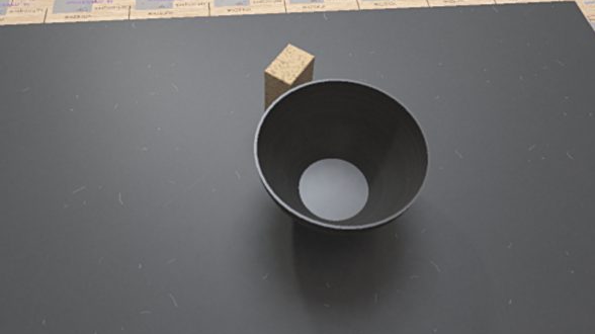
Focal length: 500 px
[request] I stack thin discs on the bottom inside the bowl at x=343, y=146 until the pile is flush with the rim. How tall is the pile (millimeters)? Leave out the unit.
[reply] 77
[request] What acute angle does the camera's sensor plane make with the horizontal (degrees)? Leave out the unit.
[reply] 31
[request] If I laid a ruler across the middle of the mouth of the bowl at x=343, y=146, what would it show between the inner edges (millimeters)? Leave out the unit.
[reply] 151
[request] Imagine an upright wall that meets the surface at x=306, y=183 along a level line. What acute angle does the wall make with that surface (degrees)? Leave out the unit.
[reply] 90
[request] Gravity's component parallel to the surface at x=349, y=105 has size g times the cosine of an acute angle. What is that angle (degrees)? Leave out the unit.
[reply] 23
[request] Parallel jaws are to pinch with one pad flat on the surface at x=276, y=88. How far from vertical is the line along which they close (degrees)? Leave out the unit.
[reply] 90
